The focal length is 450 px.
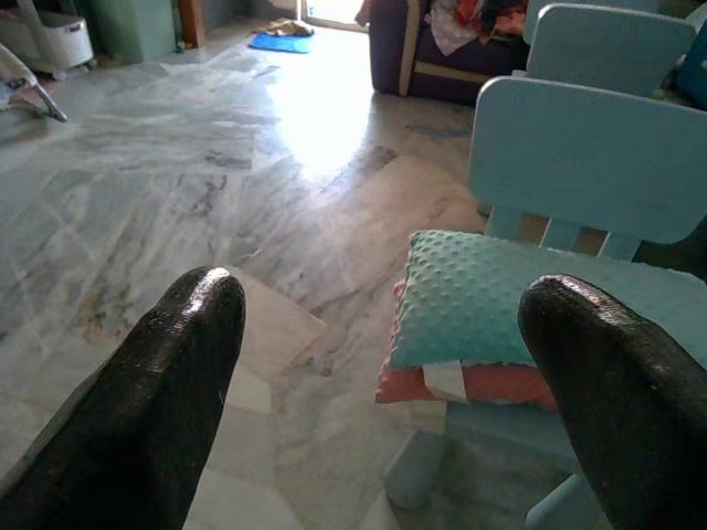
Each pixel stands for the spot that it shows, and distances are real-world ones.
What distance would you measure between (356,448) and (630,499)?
87.1 centimetres

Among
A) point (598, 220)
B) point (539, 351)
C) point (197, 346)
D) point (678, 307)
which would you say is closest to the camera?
point (197, 346)

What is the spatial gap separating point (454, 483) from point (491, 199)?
0.54m

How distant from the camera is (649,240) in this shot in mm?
693

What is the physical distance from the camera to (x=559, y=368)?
0.296 feet

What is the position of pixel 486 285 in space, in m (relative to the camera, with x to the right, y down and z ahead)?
(0.162, 0.028, 0.577)

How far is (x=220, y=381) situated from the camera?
8.7 centimetres

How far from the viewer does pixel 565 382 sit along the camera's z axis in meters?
0.09

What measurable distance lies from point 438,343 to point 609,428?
0.50 metres

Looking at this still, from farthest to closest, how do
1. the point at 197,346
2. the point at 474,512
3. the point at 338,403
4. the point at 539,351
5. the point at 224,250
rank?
the point at 224,250 > the point at 338,403 > the point at 474,512 > the point at 539,351 > the point at 197,346

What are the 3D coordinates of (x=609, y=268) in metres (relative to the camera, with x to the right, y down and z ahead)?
(0.353, 0.007, 0.637)

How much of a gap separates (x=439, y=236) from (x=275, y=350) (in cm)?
52.2

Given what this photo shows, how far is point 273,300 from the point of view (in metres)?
1.14

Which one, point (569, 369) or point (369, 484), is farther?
point (369, 484)

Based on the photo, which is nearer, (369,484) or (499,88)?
(499,88)

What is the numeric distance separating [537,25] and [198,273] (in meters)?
1.27

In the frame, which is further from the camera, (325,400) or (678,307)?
(325,400)

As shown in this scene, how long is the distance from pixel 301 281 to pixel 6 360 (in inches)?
25.98

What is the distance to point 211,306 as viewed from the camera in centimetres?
8.4

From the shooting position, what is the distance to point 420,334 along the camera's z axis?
0.57 m

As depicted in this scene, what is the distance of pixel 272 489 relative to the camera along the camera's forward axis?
809mm

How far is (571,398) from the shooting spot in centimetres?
8.6

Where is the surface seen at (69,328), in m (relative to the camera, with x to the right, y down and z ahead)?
(-0.658, 0.147, 1.009)
